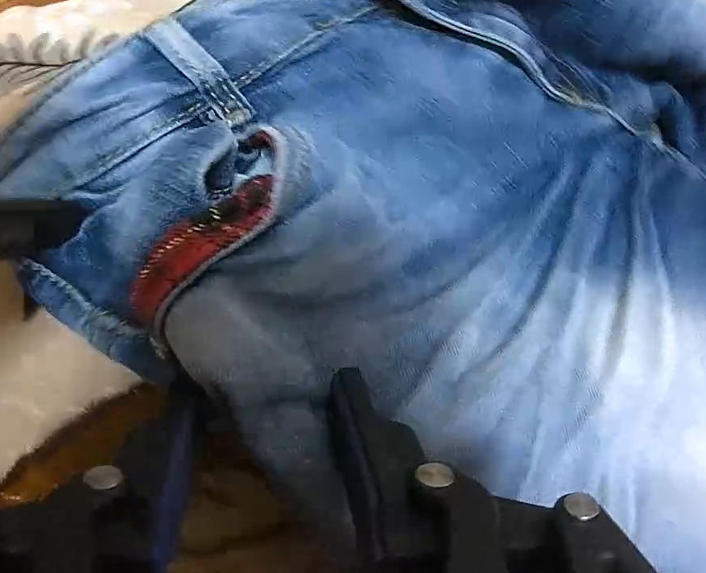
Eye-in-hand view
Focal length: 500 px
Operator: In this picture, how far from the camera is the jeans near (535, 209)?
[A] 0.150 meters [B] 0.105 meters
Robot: [A] 0.150 meters
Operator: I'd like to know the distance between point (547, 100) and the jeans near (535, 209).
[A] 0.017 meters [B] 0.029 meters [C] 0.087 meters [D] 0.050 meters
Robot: [D] 0.050 meters
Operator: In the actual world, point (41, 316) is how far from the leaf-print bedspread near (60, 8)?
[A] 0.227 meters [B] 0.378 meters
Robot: [A] 0.227 meters
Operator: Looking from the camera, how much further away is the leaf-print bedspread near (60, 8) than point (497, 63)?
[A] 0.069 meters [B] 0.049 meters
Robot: [A] 0.069 meters
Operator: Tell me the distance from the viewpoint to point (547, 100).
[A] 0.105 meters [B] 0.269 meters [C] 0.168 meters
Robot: [C] 0.168 meters
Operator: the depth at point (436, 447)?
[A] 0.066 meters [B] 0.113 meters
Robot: [B] 0.113 meters
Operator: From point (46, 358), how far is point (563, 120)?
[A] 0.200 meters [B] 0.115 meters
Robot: [A] 0.200 meters
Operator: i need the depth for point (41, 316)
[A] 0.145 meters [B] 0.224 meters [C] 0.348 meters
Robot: [A] 0.145 meters
